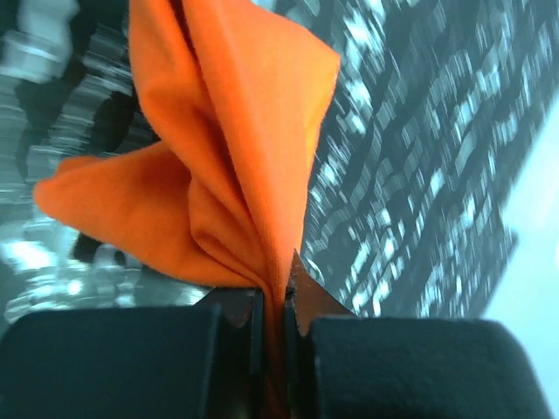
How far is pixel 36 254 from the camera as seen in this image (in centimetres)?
21.1

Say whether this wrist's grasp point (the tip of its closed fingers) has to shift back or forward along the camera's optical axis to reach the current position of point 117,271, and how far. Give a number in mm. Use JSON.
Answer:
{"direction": "forward", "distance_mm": 93}

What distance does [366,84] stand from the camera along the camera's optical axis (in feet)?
1.07

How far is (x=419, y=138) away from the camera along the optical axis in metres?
0.40

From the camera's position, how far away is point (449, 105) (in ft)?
1.35

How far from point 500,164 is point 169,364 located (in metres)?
0.62

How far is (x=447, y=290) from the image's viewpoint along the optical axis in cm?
55.9

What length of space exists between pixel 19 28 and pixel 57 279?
0.486 feet

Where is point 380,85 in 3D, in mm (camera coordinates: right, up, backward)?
(99, 126, -337)

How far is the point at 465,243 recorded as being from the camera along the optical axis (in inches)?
21.54

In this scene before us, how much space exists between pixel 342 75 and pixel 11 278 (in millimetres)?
294

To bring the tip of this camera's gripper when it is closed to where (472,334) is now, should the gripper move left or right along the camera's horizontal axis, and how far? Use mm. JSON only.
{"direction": "right", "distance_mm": 21}

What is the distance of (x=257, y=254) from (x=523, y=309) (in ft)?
2.66

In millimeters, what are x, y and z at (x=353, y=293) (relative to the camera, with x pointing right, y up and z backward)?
(88, -98, -412)

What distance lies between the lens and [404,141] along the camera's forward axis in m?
0.38

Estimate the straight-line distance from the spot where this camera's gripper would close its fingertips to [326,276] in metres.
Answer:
0.24

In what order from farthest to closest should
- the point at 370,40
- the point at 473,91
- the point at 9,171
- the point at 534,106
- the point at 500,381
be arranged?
the point at 534,106
the point at 473,91
the point at 370,40
the point at 9,171
the point at 500,381

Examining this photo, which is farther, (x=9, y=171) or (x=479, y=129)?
(x=479, y=129)

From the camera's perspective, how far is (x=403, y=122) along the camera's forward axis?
373 millimetres

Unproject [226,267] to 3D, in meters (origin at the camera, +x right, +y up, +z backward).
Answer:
(-0.019, -0.019, -0.118)

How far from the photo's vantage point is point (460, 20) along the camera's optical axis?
0.38 m

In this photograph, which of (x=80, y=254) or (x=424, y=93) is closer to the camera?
(x=80, y=254)

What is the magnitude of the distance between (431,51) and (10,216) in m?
0.41

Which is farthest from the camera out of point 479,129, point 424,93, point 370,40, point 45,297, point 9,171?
point 479,129

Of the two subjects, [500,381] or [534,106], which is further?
[534,106]

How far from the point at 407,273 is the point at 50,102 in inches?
17.32

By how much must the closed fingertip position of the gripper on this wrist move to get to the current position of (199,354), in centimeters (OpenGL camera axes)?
(-0.9, 0.1, 10.5)
